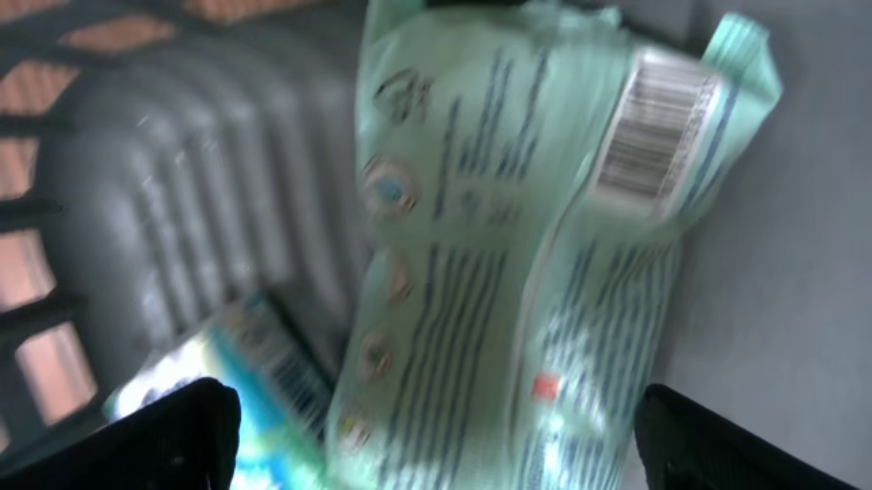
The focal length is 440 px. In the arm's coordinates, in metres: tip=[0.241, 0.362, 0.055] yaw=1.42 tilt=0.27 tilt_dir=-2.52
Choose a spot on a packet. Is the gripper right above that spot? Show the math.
Packet: pixel (555, 135)
Going straight down, the gripper lands at: (434, 402)
Gap right in the image ≈ 0.022 m
Gap up in the image ≈ 0.057 m
Image right, in the arm's axes = (cos(yaw), sin(yaw)) = (cos(1.42), sin(1.42)) = (0.150, 0.989)
Image up, in the arm's axes = (-sin(yaw), cos(yaw)) = (-0.989, 0.150)
Move = gap right × image right + gap up × image up = 0.022 × (0.150, 0.989) + 0.057 × (-0.989, 0.150) = (-0.053, 0.030) m
Goal = tip + move = (0.241, 0.362) + (-0.053, 0.030) = (0.188, 0.392) m
Distance to move = √((-0.053)² + 0.030²) = 0.061 m
Lined up (within 0.02 m)? 0.061 ≥ 0.02, so no
